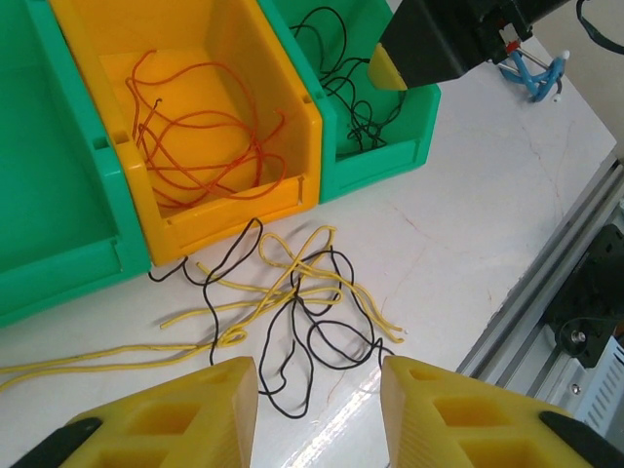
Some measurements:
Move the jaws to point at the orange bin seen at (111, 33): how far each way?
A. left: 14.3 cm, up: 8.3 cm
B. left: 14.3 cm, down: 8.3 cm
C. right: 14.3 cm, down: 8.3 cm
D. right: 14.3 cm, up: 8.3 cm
A
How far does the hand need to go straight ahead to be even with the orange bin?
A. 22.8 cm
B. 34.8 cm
A
